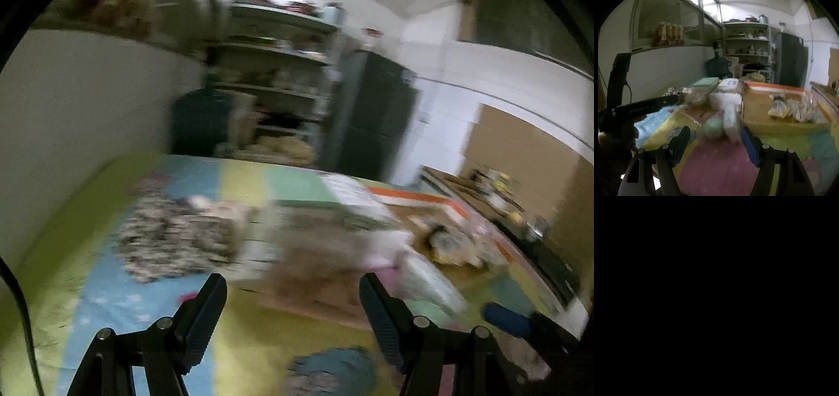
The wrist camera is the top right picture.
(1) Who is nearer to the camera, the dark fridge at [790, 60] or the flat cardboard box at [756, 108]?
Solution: The flat cardboard box.
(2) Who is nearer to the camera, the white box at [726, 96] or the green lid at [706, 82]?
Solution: The white box.
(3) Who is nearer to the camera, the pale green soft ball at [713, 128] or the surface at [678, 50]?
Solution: The pale green soft ball at [713, 128].
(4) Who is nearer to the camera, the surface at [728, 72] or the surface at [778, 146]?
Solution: The surface at [778, 146].
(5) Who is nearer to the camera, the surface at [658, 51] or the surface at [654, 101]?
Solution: The surface at [654, 101].
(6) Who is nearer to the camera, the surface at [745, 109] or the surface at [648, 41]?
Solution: The surface at [745, 109].
